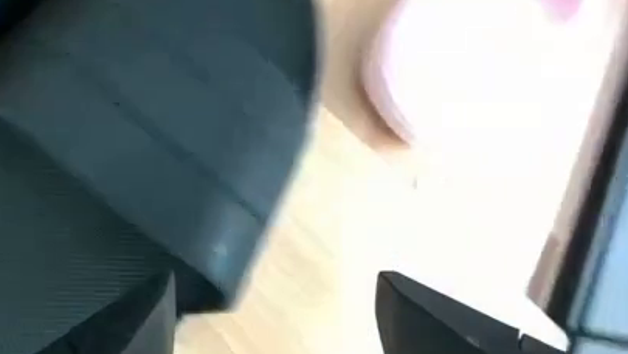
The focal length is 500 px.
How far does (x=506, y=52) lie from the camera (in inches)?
14.74

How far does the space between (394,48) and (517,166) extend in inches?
4.82

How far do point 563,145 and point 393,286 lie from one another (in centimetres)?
34.1

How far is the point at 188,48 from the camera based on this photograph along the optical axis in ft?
0.49

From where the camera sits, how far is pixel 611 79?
43.0 centimetres

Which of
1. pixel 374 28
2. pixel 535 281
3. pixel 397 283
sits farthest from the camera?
pixel 535 281

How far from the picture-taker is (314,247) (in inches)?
9.23

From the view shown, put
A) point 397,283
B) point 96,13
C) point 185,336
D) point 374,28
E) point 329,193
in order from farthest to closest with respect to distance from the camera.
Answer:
point 374,28 → point 329,193 → point 185,336 → point 96,13 → point 397,283

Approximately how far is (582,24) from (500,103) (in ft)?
0.37

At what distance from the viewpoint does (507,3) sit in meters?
0.38

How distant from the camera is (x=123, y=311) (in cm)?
8.1

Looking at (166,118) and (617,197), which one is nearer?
(166,118)

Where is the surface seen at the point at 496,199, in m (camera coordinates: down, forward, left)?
(0.015, 0.357, -0.119)

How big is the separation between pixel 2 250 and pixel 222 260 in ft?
0.23

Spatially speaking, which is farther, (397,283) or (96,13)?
(96,13)

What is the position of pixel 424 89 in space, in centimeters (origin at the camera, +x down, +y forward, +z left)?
(-5.4, 33.4, -6.7)

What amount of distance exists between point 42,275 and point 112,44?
76mm

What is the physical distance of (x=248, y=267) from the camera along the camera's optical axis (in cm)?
15.2

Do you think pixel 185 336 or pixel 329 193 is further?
pixel 329 193

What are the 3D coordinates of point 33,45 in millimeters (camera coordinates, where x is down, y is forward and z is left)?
(-34, 123, 72)

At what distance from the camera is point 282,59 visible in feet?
0.59

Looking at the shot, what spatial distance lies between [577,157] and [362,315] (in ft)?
0.80

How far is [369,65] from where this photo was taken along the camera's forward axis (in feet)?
1.03
